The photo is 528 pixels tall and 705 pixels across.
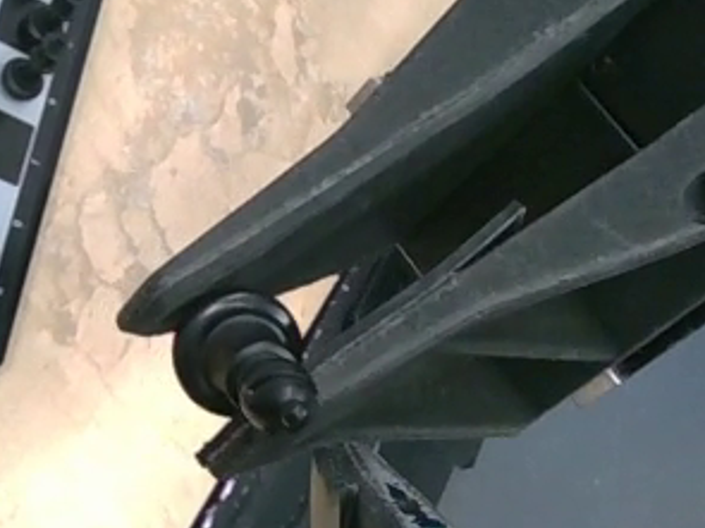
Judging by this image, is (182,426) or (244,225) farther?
(182,426)

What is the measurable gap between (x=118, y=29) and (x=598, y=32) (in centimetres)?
38.7

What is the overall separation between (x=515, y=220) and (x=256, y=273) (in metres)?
0.055

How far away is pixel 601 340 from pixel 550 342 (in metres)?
0.012

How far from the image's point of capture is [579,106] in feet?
0.608

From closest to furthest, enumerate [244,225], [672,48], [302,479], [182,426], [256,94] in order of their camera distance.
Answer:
[244,225] → [672,48] → [182,426] → [302,479] → [256,94]

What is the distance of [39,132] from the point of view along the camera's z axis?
0.445 metres

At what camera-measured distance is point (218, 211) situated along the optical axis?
523mm

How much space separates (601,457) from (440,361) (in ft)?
1.744

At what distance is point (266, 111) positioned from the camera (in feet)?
1.850

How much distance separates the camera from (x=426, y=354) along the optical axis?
150 mm

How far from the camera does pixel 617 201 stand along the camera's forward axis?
15.2 centimetres

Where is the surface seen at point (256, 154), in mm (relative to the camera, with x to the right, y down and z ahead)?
(-53, -59, 551)

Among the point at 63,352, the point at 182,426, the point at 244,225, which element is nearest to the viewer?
the point at 244,225

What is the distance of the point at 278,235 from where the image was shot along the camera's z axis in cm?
15.2

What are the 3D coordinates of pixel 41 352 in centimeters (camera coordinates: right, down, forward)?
(-13.6, 3.9, 43.5)

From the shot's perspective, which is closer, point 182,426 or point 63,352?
point 63,352

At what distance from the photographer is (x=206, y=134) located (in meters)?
0.532

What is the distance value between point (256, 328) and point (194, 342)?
0.40 inches

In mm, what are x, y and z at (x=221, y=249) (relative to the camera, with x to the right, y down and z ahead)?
(-20, -2, 150)

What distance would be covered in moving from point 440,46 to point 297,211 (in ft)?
0.111

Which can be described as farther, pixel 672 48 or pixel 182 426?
pixel 182 426

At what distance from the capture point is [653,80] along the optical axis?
0.180 metres
